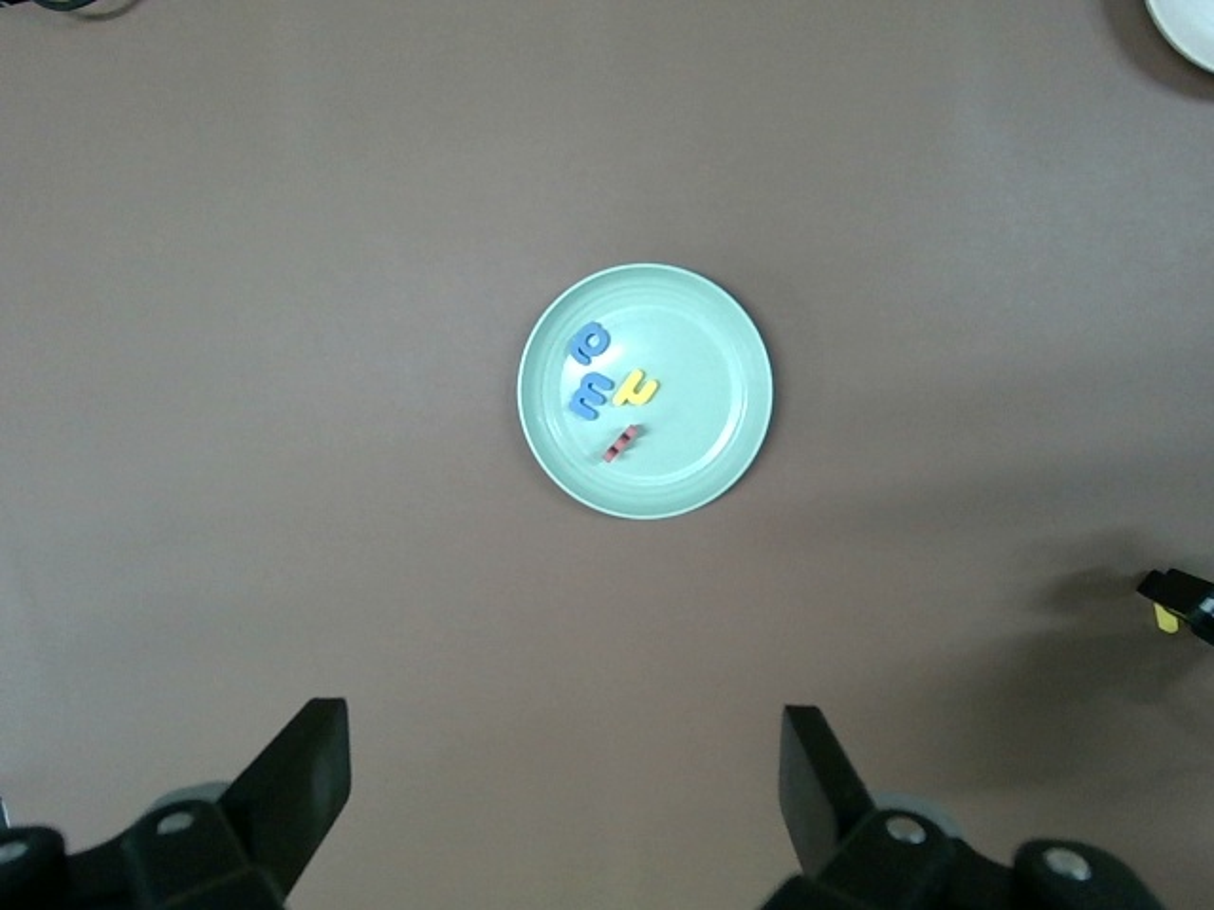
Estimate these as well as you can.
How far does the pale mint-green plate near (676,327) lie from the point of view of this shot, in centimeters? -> 58.5 centimeters
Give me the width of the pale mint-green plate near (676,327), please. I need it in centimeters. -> 19.8 centimeters
